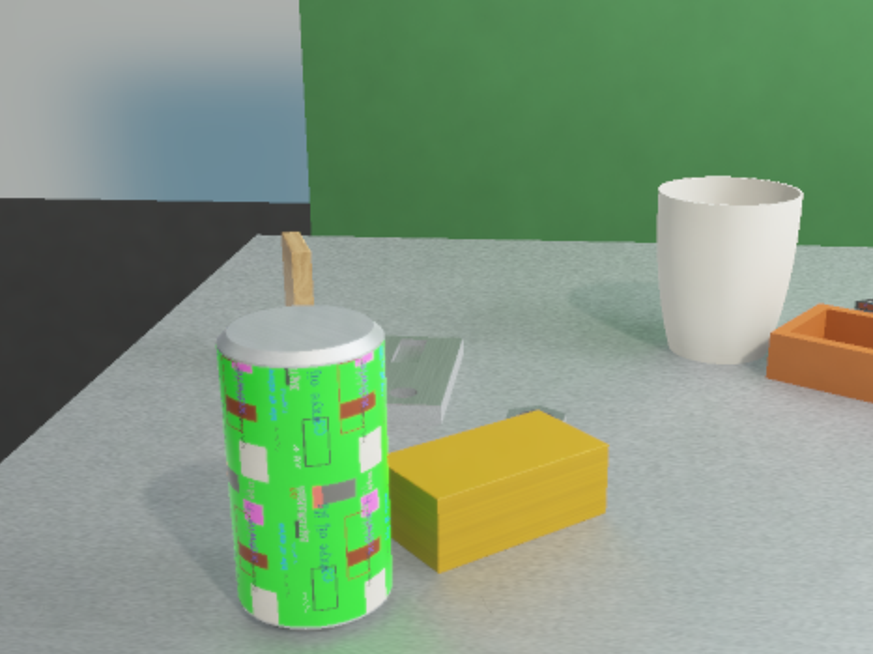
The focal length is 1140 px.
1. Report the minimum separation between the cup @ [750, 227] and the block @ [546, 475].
198 mm
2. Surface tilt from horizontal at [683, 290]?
83°
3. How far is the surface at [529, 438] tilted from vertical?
90°
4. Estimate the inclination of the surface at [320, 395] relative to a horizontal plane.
90°
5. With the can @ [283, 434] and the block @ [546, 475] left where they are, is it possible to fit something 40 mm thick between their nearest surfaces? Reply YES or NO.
NO
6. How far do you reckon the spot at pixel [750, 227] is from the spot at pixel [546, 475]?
267 mm
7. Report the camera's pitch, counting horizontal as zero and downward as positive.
19°
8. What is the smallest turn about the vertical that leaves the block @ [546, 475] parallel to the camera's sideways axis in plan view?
34°
